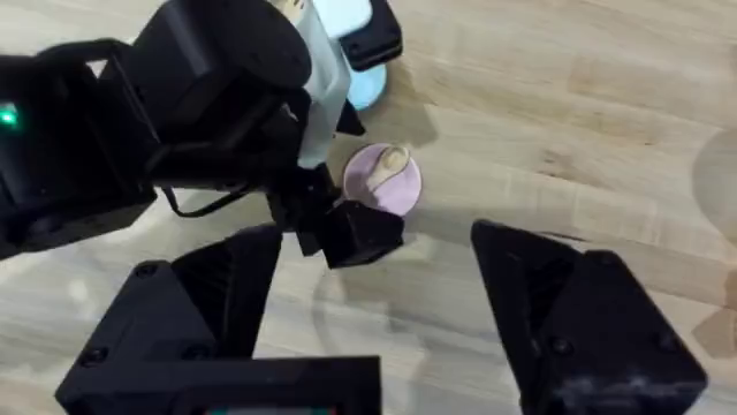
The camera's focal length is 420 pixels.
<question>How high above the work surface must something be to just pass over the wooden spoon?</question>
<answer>1.5 cm</answer>
